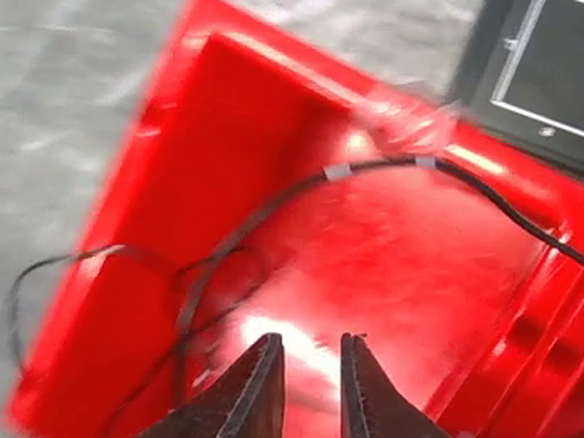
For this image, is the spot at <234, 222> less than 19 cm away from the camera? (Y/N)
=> N
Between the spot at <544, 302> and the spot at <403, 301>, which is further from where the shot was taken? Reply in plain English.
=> When the spot at <403, 301> and the spot at <544, 302> are compared by camera distance, the farther is the spot at <403, 301>.
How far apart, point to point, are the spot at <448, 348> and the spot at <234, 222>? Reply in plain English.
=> The 3D distance between the spot at <448, 348> and the spot at <234, 222> comes to 8.9 cm.
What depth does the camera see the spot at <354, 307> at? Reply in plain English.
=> The estimated depth of the spot at <354, 307> from the camera is 24.0 cm.
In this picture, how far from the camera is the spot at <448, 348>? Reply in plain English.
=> Looking through the camera, the spot at <448, 348> is about 22.6 cm away.
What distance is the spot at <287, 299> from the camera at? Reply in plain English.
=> The spot at <287, 299> has a depth from the camera of 24.9 cm.
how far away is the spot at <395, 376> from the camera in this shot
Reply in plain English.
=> Looking through the camera, the spot at <395, 376> is about 23.4 cm away.
